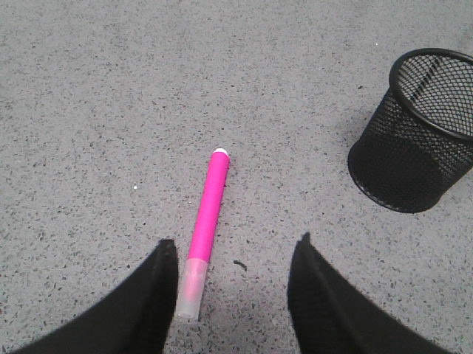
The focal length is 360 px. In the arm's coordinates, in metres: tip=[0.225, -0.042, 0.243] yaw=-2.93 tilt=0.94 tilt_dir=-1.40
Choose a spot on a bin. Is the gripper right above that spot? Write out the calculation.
Bin: at (413, 139)
Where the gripper would land: (212, 333)
Offset right in the image ≈ 0.123 m
Offset up in the image ≈ 0.112 m
Image right, in the arm's axes = (cos(yaw), sin(yaw)) = (cos(-2.93), sin(-2.93)) = (-0.978, -0.210)
Image up, in the arm's axes = (-sin(yaw), cos(yaw)) = (0.210, -0.978)
Move = offset right × image right + offset up × image up = 0.123 × (-0.978, -0.210) + 0.112 × (0.210, -0.978) = (-0.097, -0.135) m
New position = tip + move = (0.225, -0.042) + (-0.097, -0.135) = (0.128, -0.177) m
Length of the move = √((-0.097)² + (-0.135)²) = 0.166 m
Lined up (within 0.02 m)? 0.166 ≥ 0.02, so no
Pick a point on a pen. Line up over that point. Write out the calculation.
Pen: at (208, 228)
Where the gripper would land: (212, 333)
Offset right in the image ≈ -0.008 m
Offset up in the image ≈ 0.065 m
Image right, in the arm's axes = (cos(yaw), sin(yaw)) = (cos(-2.93), sin(-2.93)) = (-0.978, -0.210)
Image up, in the arm's axes = (-sin(yaw), cos(yaw)) = (0.210, -0.978)
Move = offset right × image right + offset up × image up = -0.008 × (-0.978, -0.210) + 0.065 × (0.210, -0.978) = (0.021, -0.062) m
New position = tip + move = (0.225, -0.042) + (0.021, -0.062) = (0.246, -0.104) m
Length of the move = √(0.021² + (-0.062)²) = 0.065 m
Lined up before the move (within 0.02 m)? 0.065 ≥ 0.02, so no
